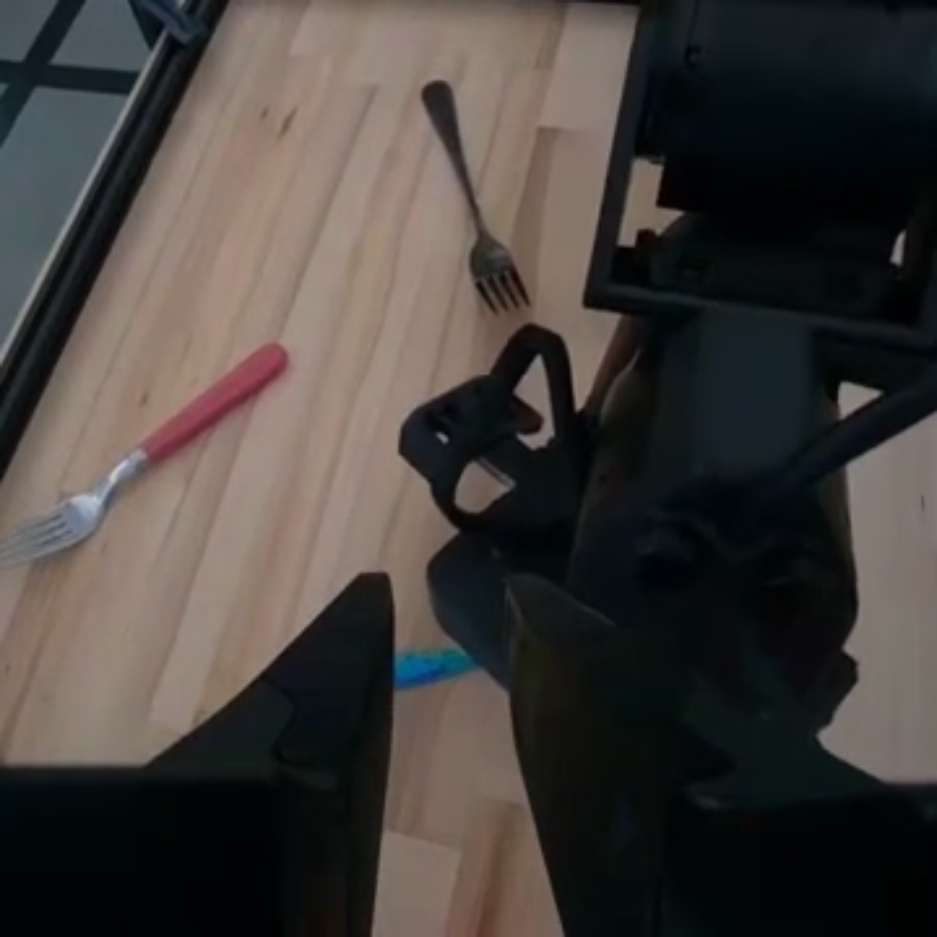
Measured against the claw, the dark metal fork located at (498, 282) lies right.
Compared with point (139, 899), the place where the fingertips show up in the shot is higher.
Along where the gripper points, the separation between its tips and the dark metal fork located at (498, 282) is 0.393 meters.
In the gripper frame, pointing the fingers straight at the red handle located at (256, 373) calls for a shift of 0.087 meters left and 0.052 meters down.
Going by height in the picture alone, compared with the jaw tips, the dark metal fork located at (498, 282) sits higher.
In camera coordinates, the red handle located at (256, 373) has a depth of 0.474 meters.
